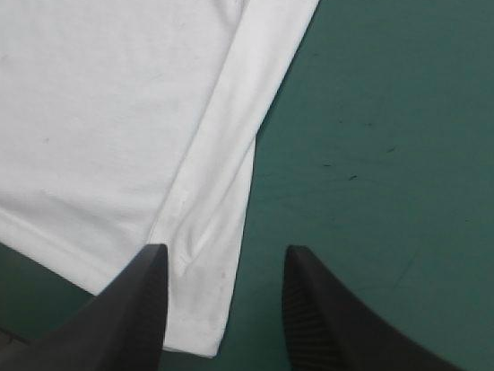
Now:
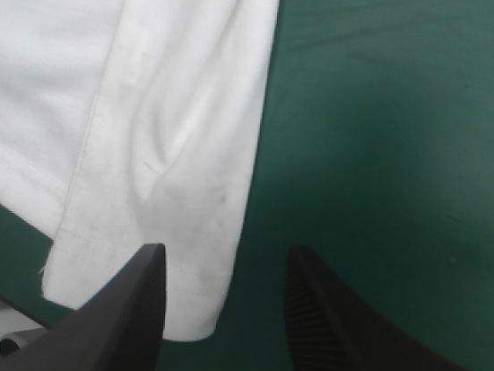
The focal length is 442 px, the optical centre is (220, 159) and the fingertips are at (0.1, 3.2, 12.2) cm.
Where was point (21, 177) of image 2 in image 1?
[97, 272]
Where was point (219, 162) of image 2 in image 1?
[222, 254]
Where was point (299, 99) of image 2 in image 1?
[261, 224]
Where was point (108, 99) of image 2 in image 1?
[161, 224]
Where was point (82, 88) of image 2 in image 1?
[143, 220]
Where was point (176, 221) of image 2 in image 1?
[197, 288]
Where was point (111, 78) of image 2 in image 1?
[164, 213]
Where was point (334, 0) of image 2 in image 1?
[276, 181]
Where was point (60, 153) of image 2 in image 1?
[125, 256]
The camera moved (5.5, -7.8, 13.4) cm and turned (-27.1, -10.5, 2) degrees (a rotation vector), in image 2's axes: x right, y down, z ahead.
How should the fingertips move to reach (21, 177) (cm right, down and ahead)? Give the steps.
Match in image 1: (97, 272)
Lens distortion: small
With the camera's turn undone = (97, 272) rotated by (27.1, 10.5, -2) degrees = (183, 61)
Disparity in x = 183 - 21 = 162 px
Pixels from centre = 183 - 220 = -37 px
Depth = (focal length * move right - pixels from centre * move ahead) / disparity = (442 * 5.5 - (-37) * 13.4) / 162 = (2431 - (-495.8)) / 162 = 2926.8 / 162 = 18.1 cm
Right of the camera = (x - centre x) * depth / focal length = (21 - 220) * 18.1 / 442 = -8.1 cm
Down from the camera = (y - centre y) * depth / focal length = (177 - 159) * 18.1 / 442 = 0.7 cm
Offset = (right, down, depth) - fingertips = (-8.1, 0.7, 18.1) - (0.1, 3.2, 12.2) = (-8.2, -2.5, 5.9) cm
Between the fingers? no
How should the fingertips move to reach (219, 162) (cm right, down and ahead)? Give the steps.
Match in image 1: (222, 254)
Lens distortion: small
With the camera's turn undone = (222, 254) rotated by (27.1, 10.5, -2) degrees = (306, 38)
Disparity in y = 38 - 162 = -124 px
Pixels from centre = 38 - 159 = -121 px
Depth = (focal length * move down - pixels from centre * move ahead) / disparity = (442 * (-7.8) - (-121) * 13.4) / (-124) = (-3447.6 - (-1621.4)) / (-124) = -1826.2 / (-124) = 14.7 cm
Right of the camera = (x - centre x) * depth / focal length = (219 - 220) * 14.7 / 442 = 0.0 cm
Down from the camera = (y - centre y) * depth / focal length = (162 - 159) * 14.7 / 442 = 0.1 cm
Offset = (right, down, depth) - fingertips = (0.0, 0.1, 14.7) - (0.1, 3.2, 12.2) = (-0.1, -3.1, 2.5) cm
Between the fingers? no
